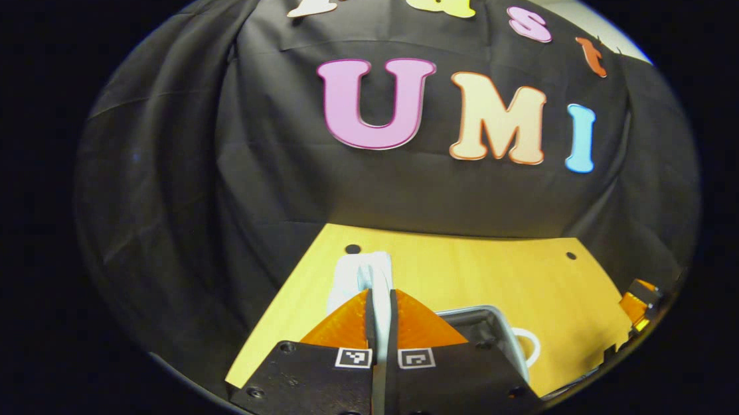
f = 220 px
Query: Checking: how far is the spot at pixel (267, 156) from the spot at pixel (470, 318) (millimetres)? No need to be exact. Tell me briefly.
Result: Roughly 804 mm in a straight line.
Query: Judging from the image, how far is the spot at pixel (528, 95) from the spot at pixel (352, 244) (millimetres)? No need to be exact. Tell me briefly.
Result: Just about 793 mm.
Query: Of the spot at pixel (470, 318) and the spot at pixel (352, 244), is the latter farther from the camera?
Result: yes
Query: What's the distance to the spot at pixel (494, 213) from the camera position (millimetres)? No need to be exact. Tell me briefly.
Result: Around 639 mm.
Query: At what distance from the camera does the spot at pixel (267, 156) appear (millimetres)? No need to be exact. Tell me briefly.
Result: 671 mm or so.
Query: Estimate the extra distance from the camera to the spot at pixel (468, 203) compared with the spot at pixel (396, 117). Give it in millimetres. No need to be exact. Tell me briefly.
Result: Just about 116 mm.
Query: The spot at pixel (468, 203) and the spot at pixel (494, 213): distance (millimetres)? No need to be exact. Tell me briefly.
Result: Best guess: 114 mm.
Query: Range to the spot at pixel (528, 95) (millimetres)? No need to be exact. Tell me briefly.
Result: Roughly 425 mm from the viewpoint.
